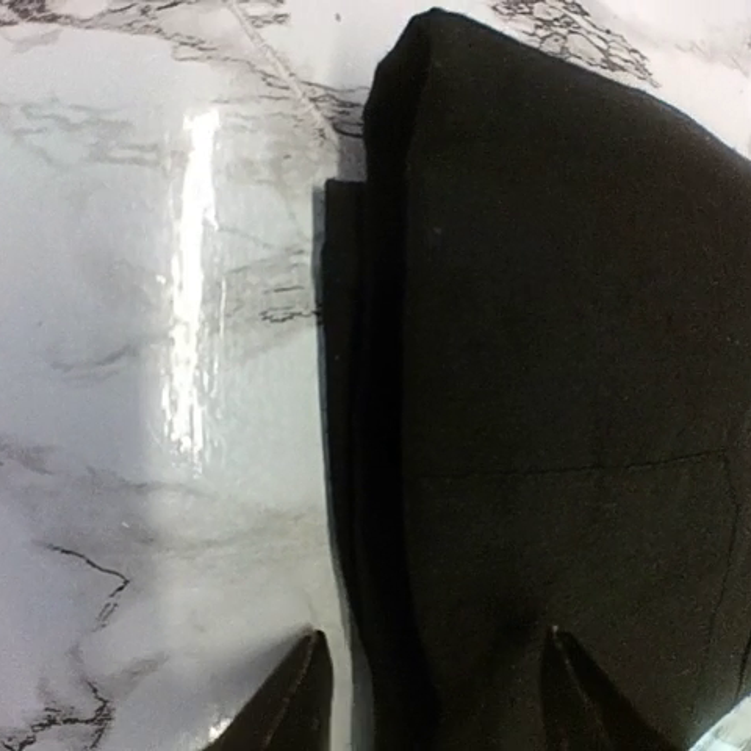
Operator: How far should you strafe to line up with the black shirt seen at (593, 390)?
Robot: Roughly 1.4 inches right for the black shirt seen at (593, 390).
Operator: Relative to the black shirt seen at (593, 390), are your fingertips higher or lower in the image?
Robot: In the image, the fingertips appear lower than the black shirt seen at (593, 390).
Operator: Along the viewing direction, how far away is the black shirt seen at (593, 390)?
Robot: Its depth is about 4.5 inches.
